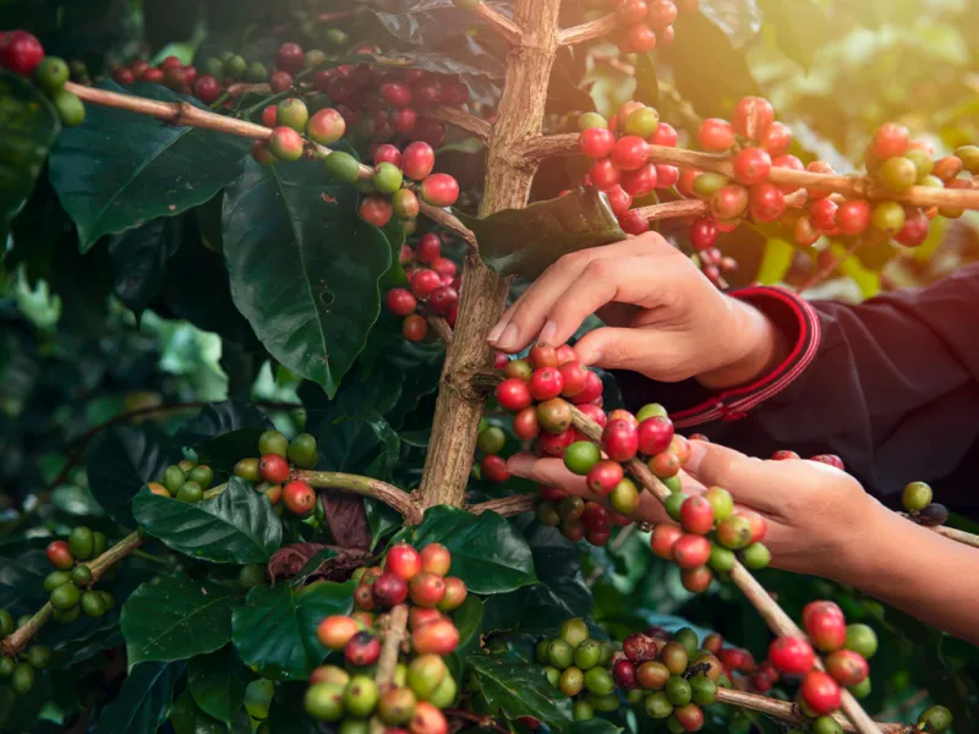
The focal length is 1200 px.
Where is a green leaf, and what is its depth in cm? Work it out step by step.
Position in the image: (304, 267)
Opposite edges: (272, 166), (335, 392)
Size in the image = √((335 − 272)² + (392 − 166)²) = 235 px
Actual size ≈ 13.0 cm
Distance from the camera = focal length × actual size ÷ size in the image = 1200 × 13.0 ÷ 235 = 66.4 cm
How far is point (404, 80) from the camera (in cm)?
77.0
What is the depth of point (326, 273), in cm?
67.0
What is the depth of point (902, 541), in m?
0.70
